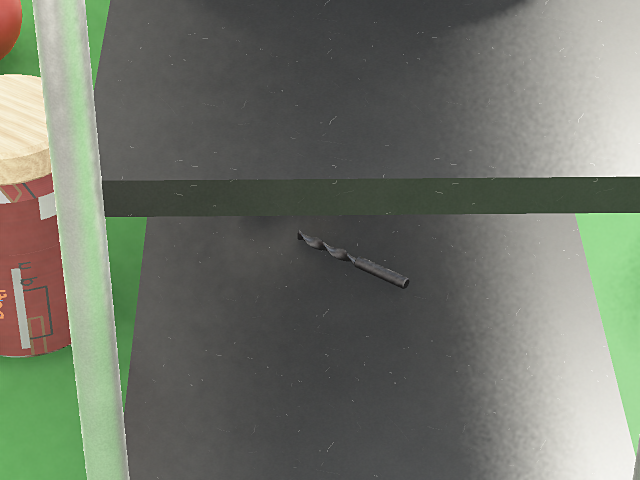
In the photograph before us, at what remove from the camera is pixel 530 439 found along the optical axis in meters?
0.605

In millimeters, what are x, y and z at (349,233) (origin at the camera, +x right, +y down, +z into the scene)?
(13, -3, 710)

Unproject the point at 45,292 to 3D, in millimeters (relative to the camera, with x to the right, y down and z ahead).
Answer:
(-108, 21, 640)

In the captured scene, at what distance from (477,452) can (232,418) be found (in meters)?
0.093

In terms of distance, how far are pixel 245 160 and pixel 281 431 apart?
147 millimetres

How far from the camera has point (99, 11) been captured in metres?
0.901

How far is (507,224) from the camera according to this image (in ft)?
2.349

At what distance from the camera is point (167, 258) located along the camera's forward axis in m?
0.695

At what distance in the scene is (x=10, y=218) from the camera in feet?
2.017

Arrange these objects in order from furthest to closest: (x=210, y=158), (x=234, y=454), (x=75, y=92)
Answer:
(x=234, y=454), (x=210, y=158), (x=75, y=92)

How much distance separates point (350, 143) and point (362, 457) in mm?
143

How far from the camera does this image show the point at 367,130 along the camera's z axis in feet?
1.680

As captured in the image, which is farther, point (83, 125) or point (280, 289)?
point (280, 289)

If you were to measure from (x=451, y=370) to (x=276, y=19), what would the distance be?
0.159 metres

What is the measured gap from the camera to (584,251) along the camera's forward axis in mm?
723

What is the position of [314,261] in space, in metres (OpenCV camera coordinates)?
(-0.002, 0.009, 0.694)

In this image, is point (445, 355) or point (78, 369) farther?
point (445, 355)

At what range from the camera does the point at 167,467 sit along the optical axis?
0.593m

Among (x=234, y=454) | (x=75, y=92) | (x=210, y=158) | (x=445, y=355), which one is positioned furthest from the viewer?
(x=445, y=355)

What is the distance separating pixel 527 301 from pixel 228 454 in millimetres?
150

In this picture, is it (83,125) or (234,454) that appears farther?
(234,454)

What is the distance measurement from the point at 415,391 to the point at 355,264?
0.080m

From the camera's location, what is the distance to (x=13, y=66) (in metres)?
0.852
